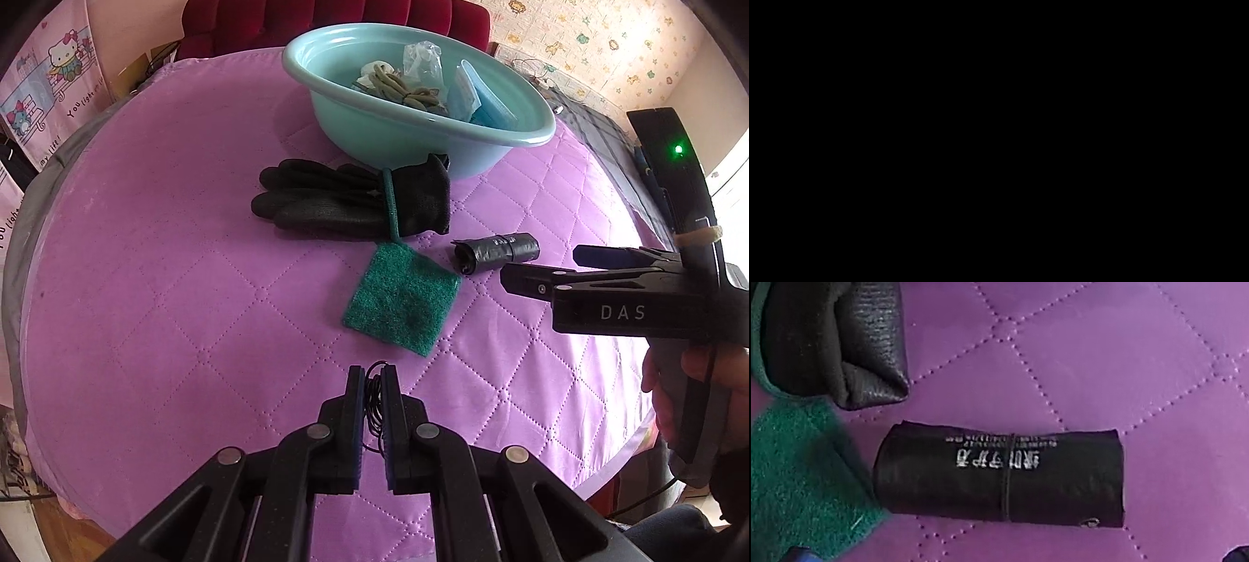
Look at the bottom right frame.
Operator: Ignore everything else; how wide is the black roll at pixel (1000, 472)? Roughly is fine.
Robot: It's about 27 mm across.
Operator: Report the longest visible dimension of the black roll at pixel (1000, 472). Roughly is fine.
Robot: around 77 mm
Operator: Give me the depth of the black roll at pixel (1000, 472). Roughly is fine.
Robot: About 139 mm from the camera.
